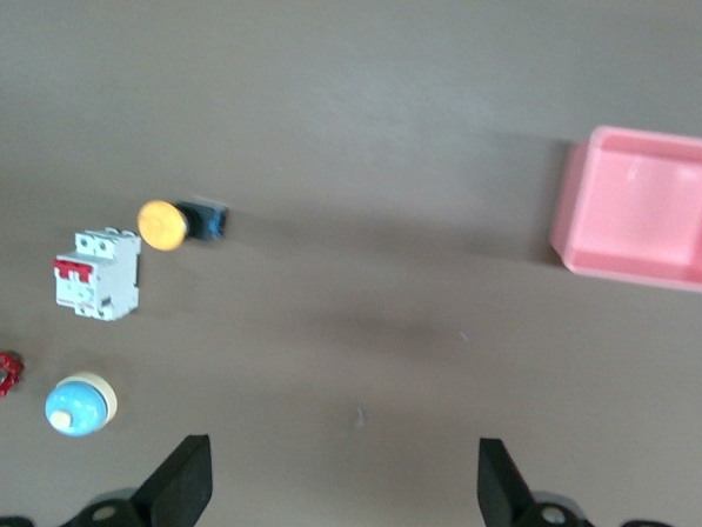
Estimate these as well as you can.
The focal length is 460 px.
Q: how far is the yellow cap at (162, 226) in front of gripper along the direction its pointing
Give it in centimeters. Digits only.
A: 20.8
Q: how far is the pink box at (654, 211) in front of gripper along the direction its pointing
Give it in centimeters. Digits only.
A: 25.6
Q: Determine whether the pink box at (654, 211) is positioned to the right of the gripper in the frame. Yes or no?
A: yes
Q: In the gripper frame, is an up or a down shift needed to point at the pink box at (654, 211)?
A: up
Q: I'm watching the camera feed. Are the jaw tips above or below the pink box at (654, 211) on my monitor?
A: below
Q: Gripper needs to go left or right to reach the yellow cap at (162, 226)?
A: left
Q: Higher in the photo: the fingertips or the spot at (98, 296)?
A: the spot at (98, 296)
